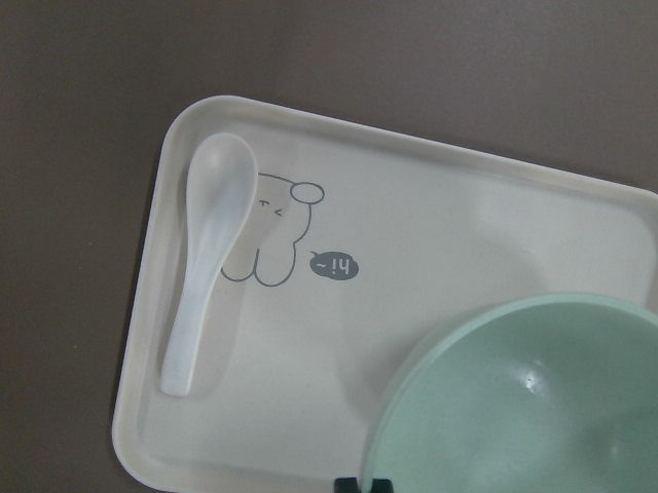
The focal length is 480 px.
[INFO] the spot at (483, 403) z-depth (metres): 0.198
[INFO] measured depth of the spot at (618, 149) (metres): 0.287
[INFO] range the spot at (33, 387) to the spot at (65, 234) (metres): 0.089
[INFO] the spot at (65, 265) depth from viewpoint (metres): 0.262
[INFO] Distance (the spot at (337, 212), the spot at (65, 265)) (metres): 0.154
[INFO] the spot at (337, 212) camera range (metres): 0.273
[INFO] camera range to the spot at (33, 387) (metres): 0.267
